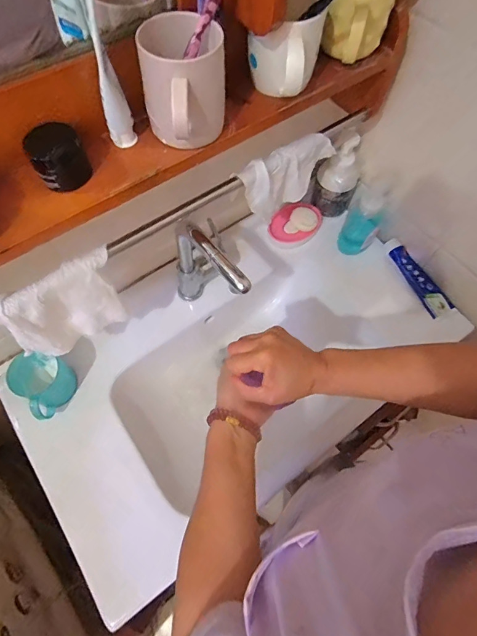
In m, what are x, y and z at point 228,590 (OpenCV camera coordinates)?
(-0.010, 0.243, 0.345)

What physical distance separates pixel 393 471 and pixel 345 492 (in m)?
0.057

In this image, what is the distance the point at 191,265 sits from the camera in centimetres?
66.8

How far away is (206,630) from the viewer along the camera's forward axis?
0.298m

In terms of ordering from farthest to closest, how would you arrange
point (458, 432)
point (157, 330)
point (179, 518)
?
point (157, 330) > point (179, 518) > point (458, 432)

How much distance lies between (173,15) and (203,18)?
0.035 m

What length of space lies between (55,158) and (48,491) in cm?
51.6

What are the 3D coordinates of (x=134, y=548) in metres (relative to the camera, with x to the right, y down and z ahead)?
(-0.161, 0.356, 0.593)

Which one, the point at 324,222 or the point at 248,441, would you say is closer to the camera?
the point at 248,441

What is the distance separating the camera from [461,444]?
1.016 feet

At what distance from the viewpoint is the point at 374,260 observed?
2.663ft

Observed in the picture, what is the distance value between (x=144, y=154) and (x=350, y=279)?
51.8 centimetres

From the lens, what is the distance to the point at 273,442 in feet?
2.494

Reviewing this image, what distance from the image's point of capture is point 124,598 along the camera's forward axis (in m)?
0.562

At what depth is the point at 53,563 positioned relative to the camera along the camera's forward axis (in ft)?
2.301

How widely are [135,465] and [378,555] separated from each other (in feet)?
1.577

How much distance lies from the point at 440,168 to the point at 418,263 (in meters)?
0.210

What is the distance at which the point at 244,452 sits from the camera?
1.502 feet

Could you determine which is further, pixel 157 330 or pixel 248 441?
pixel 157 330

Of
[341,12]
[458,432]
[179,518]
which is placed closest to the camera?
[458,432]

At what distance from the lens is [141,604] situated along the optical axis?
56.4 centimetres

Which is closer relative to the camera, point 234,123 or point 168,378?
point 234,123

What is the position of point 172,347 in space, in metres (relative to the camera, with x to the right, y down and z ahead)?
(-0.143, 0.063, 0.810)
